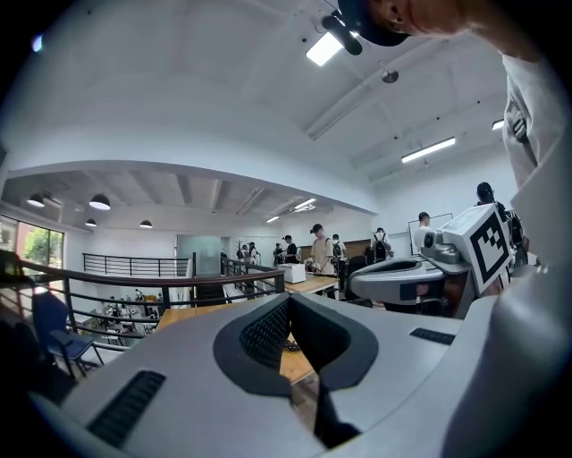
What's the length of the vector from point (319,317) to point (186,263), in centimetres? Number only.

654.4

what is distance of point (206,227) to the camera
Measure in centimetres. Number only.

562.4

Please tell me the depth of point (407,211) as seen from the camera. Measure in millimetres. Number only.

3010

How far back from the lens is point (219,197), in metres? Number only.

5.056

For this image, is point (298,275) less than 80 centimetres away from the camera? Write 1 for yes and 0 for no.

0

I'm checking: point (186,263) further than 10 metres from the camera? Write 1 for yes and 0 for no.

0

